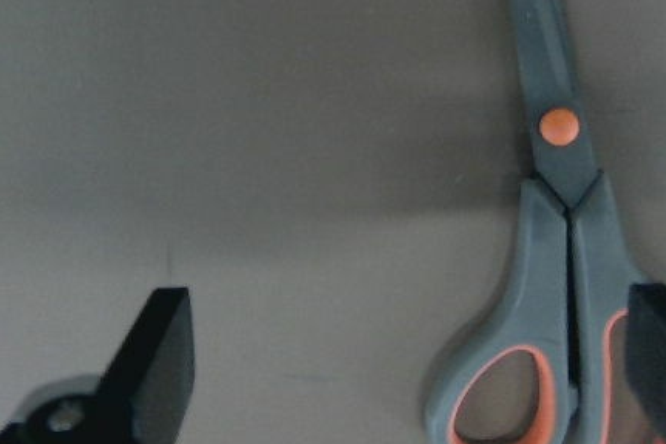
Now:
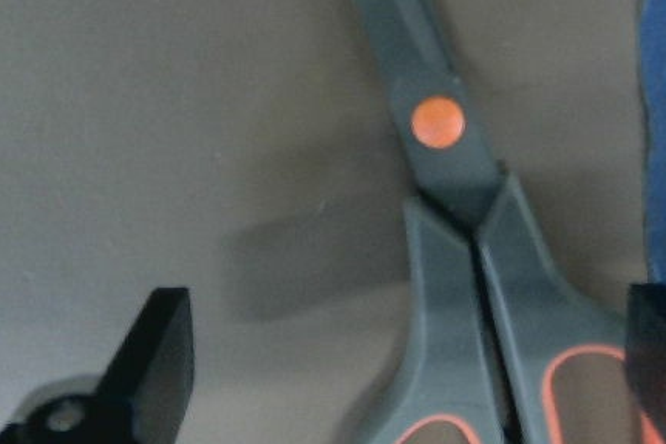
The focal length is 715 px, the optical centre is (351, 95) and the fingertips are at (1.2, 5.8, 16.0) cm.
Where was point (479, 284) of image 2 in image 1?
[569, 251]
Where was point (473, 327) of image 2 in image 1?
[560, 281]
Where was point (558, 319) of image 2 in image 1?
[621, 286]
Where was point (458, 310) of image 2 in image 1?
[551, 266]
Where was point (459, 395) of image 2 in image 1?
[542, 332]
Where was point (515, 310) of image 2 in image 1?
[592, 273]
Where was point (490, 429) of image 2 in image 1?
[561, 362]
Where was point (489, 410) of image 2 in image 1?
[562, 348]
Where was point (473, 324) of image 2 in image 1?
[560, 279]
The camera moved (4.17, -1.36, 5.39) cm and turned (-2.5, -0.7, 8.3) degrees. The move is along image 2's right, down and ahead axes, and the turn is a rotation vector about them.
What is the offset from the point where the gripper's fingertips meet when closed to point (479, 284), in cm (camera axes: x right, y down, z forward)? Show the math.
Match in image 1: (569, 251)
Lens distortion: small
With the camera's turn undone = (569, 251) rotated by (2.5, 0.7, -8.3) degrees = (595, 186)
Disparity in x = 595 − 479 = 116 px
Pixels from centre = 595 − 351 = 244 px
Depth = (focal length × move right − pixels from centre × move ahead) ÷ disparity = (715 × 4.17 − 244 × 5.39) ÷ 116 = (2981.55 − 1315.16) ÷ 116 = 1666.39 ÷ 116 = 14.4 cm
Right of the camera = (x − centre x) × depth ÷ focal length = (479 − 351) × 14.4 ÷ 715 = 2.6 cm
Down from the camera = (y − centre y) × depth ÷ focal length = (284 − 95) × 14.4 ÷ 715 = 3.8 cm
From the fingertips = (right, down, depth) − fingertips = (2.6, 3.8, 14.4) − (1.2, 5.8, 16.0) = (1.4, -2.0, -1.6) cm
Between the fingers? no
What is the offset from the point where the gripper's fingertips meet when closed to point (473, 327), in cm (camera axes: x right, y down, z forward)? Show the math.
Match in image 1: (560, 281)
Lens distortion: small
With the camera's turn undone = (560, 281) rotated by (2.5, 0.7, -8.3) degrees = (590, 216)
Disparity in x = 590 − 473 = 117 px
Pixels from centre = 590 − 351 = 239 px
Depth = (focal length × move right − pixels from centre × move ahead) ÷ disparity = (715 × 4.17 − 239 × 5.39) ÷ 117 = (2981.55 − 1288.21) ÷ 117 = 1693.34 ÷ 117 = 14.5 cm
Right of the camera = (x − centre x) × depth ÷ focal length = (473 − 351) × 14.5 ÷ 715 = 2.5 cm
Down from the camera = (y − centre y) × depth ÷ focal length = (327 − 95) × 14.5 ÷ 715 = 4.7 cm
From the fingertips = (right, down, depth) − fingertips = (2.5, 4.7, 14.5) − (1.2, 5.8, 16.0) = (1.3, -1.1, -1.5) cm
Between the fingers? maybe
